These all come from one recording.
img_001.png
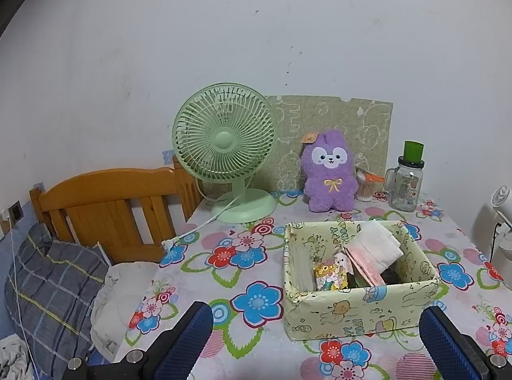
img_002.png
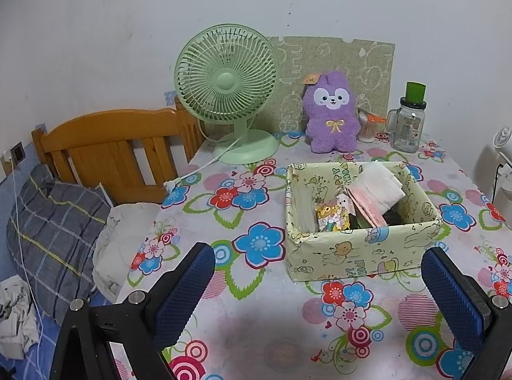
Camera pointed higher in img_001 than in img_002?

yes

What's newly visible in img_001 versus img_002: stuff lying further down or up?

up

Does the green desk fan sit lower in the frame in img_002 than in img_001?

no

